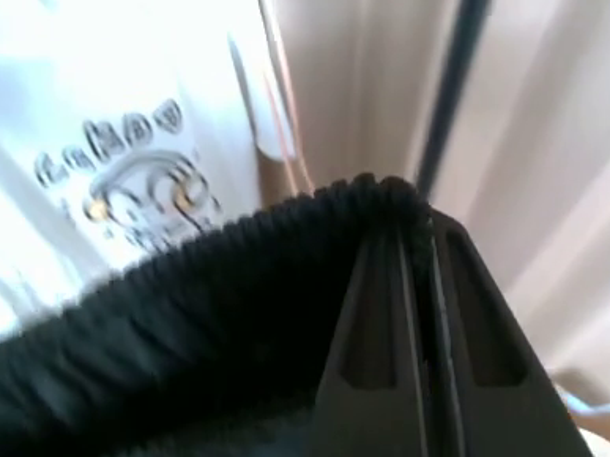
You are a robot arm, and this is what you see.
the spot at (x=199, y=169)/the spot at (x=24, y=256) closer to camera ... The spot at (x=24, y=256)
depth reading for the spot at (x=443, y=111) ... 0.381 metres
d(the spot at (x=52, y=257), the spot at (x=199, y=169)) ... 0.202 metres
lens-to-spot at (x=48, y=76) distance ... 0.520 metres
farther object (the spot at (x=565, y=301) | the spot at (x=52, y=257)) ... The spot at (x=565, y=301)
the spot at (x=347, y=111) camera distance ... 0.741 metres
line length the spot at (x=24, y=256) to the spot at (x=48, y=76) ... 0.204 metres
